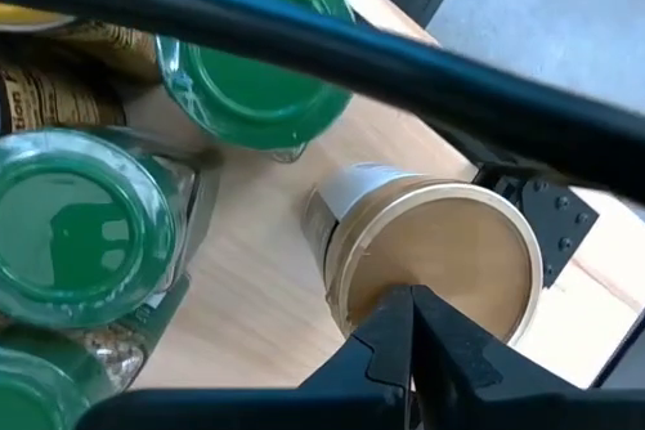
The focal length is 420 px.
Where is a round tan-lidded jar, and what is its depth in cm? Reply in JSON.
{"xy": [406, 228], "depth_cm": 10.7}
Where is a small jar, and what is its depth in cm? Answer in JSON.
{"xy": [83, 204], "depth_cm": 8.8}
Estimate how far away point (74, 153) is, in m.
0.085
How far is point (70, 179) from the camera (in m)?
0.086
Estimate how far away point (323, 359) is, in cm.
23.0
